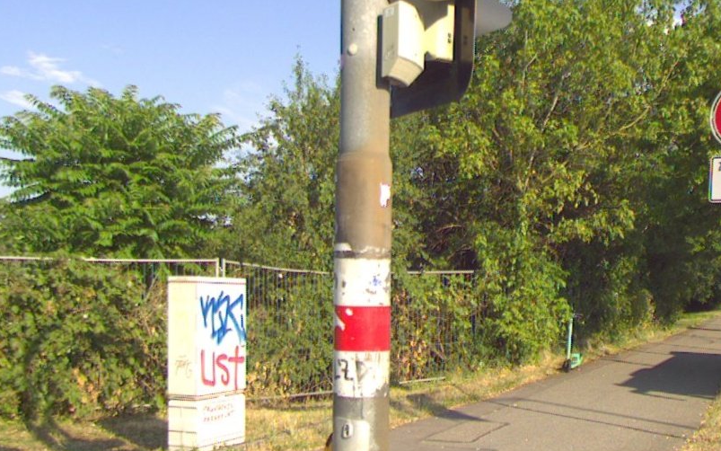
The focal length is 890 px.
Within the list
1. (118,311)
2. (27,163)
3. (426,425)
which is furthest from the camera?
(27,163)

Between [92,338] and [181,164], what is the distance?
334 centimetres

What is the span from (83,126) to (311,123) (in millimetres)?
3291

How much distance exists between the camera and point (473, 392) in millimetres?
12624

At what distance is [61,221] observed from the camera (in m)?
12.2

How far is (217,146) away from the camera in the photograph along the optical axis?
13.3m

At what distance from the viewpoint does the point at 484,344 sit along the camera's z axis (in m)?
15.9

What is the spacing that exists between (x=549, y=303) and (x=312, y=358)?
274 inches

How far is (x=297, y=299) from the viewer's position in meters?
13.1

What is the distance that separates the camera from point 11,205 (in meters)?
13.2

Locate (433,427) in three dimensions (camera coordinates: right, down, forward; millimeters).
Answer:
(798, 2129, 9630)

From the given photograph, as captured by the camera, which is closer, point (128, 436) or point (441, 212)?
point (128, 436)

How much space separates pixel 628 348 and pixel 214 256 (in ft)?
53.8

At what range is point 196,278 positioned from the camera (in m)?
11.6

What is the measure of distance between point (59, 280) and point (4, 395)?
142cm

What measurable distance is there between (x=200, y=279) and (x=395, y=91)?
337 inches

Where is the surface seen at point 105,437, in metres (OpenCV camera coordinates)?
(-2.55, 2.03, 8.83)

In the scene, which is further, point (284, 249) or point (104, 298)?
point (284, 249)

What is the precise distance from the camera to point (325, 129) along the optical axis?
13.7 meters

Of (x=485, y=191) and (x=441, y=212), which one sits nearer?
(x=485, y=191)

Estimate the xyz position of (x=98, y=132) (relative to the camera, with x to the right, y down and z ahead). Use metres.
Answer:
(-3.62, -1.22, 12.62)

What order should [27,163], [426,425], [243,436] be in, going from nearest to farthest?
[243,436]
[426,425]
[27,163]

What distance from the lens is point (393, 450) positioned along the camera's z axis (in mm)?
8262
